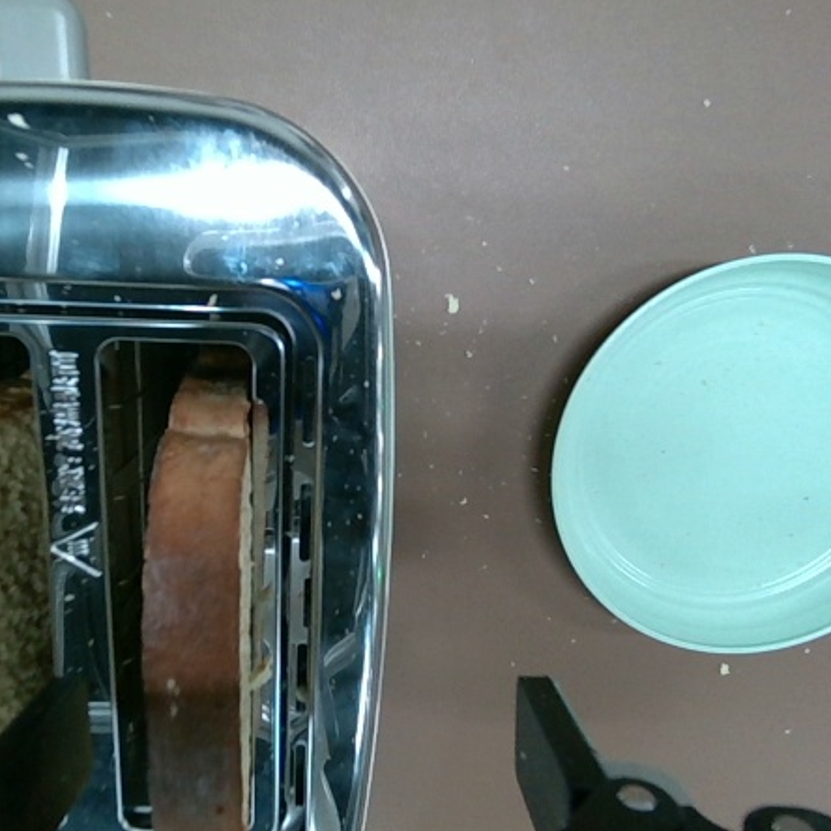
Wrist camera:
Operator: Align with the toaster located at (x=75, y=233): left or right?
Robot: left
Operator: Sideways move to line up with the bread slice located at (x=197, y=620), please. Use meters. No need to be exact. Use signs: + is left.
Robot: 0.02
